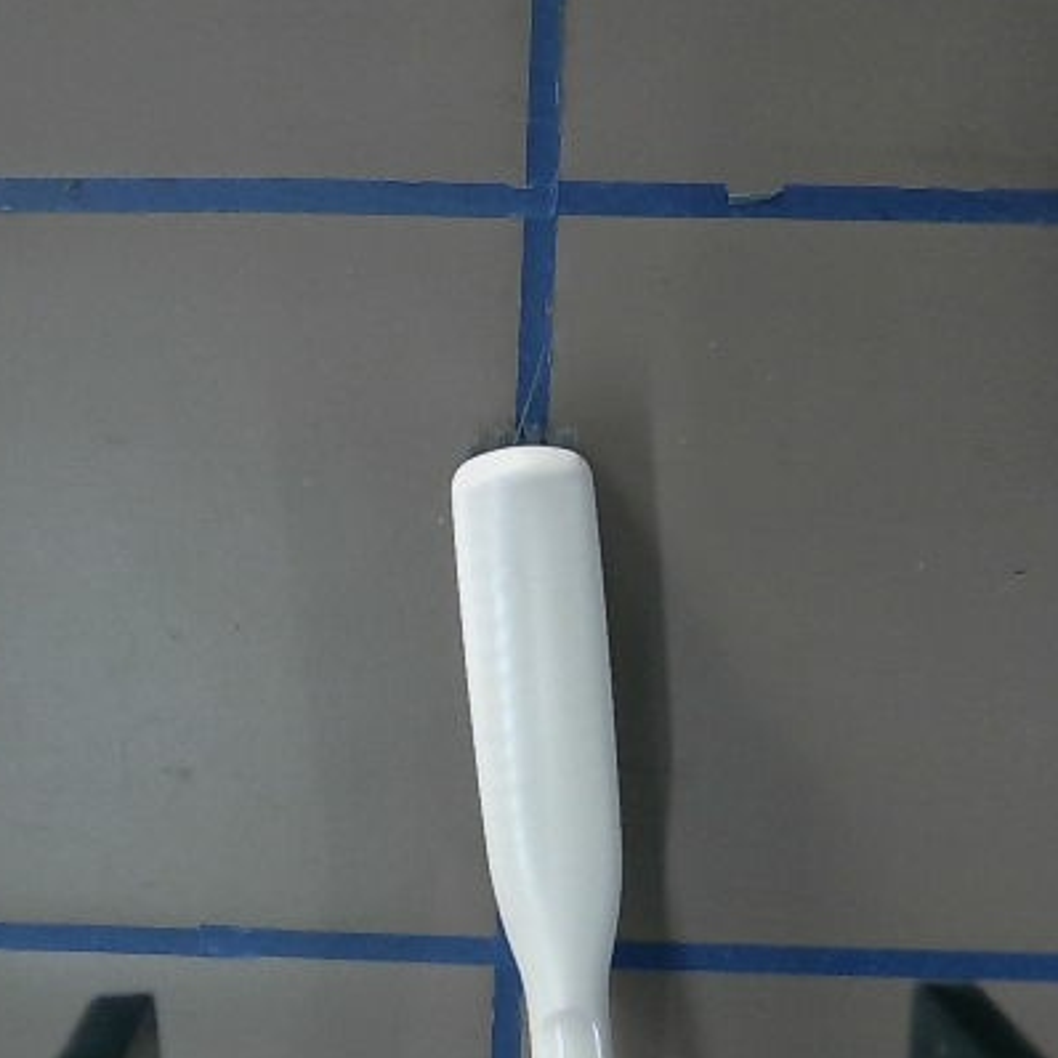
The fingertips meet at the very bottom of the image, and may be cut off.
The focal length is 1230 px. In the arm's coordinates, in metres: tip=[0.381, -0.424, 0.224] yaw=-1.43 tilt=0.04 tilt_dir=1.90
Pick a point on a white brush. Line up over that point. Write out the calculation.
White brush: at (532, 626)
Where the gripper would land: (508, 723)
Error right in the picture ≈ 0.007 m
Error up in the picture ≈ 0.026 m
Picture right, in the arm's axes = (cos(yaw), sin(yaw)) = (cos(-1.43), sin(-1.43)) = (0.140, -0.990)
Picture up, in the arm's axes = (-sin(yaw), cos(yaw)) = (0.990, 0.140)
Move = error right * picture right + error up * picture up = 0.007 * (0.140, -0.990) + 0.026 * (0.990, 0.140) = (0.027, -0.003) m
Goal = tip + move = (0.381, -0.424) + (0.027, -0.003) = (0.408, -0.427) m
Distance to move = sqrt(0.027^2 + (-0.003)^2) = 0.027 m
Lined up before moving (within 0.02 m)? 0.027 >= 0.02, so no
